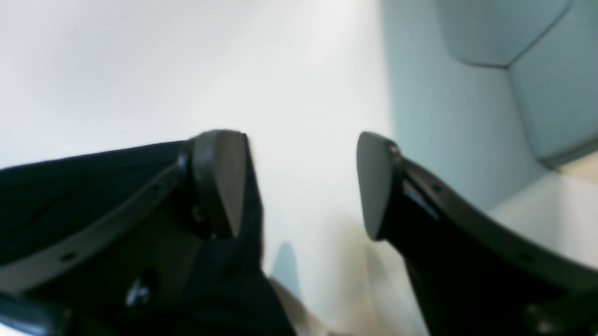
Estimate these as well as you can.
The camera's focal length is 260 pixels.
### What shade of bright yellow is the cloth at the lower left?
The cloth isn't bright yellow; it is very dark, close to black.

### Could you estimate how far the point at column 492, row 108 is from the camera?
~23.8 cm.

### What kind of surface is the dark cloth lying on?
A plain, pale, smooth surface

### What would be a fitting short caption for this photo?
Gripper over dark fabric

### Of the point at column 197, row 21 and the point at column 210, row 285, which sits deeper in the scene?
The point at column 197, row 21.

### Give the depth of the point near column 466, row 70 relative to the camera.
~25.1 cm.

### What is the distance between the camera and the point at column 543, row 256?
~5.2 cm.

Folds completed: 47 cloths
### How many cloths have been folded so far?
47 cloths

